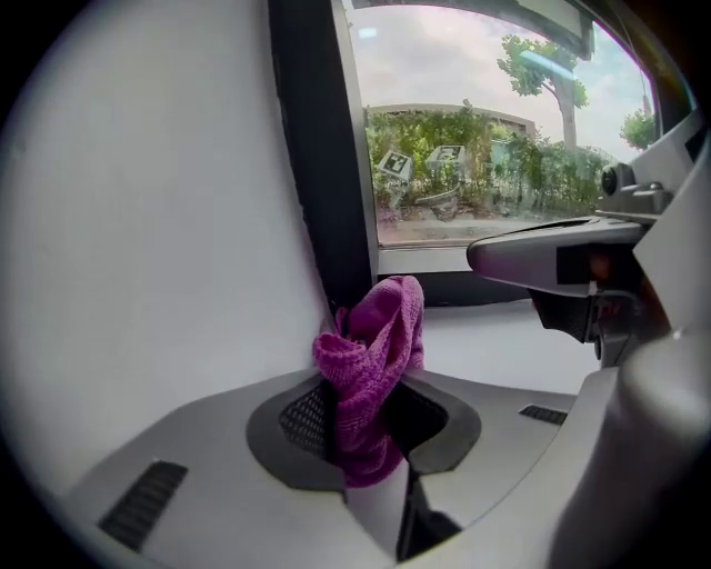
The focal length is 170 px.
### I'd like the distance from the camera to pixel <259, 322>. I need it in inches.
2.9

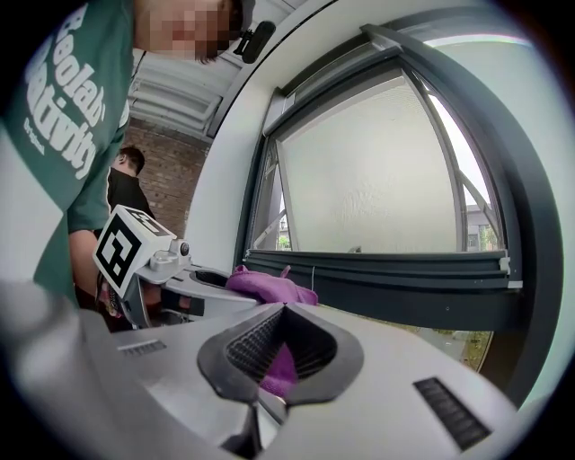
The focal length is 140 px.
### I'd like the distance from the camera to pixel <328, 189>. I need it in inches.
21.5

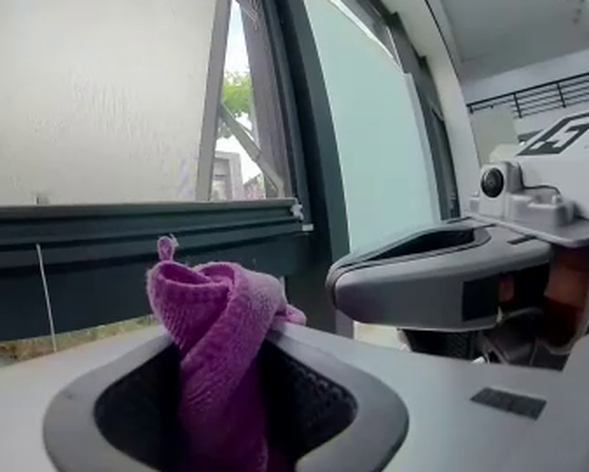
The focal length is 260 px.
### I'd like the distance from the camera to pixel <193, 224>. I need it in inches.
11.6

